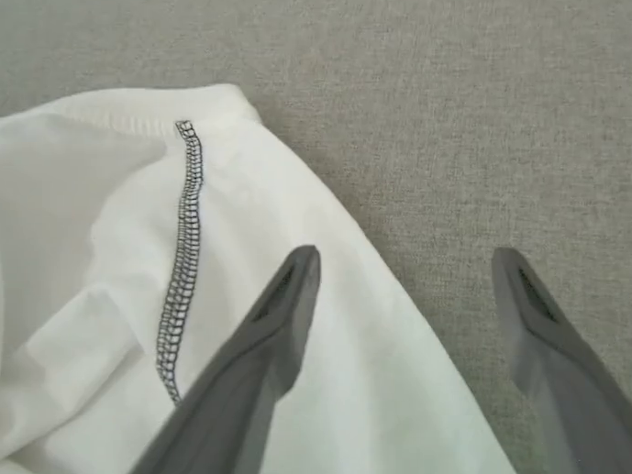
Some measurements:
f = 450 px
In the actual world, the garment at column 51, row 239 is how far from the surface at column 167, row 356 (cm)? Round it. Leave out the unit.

8

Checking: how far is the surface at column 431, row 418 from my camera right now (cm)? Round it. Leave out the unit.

13

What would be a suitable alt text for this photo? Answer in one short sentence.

A white garment with a dark stitched seam lies on a grey woven surface between two gripper fingers.

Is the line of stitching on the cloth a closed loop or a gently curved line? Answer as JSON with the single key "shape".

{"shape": "gently curved line"}

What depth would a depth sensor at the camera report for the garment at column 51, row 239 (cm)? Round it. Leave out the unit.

20

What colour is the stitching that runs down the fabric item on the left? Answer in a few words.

Dark grey or black

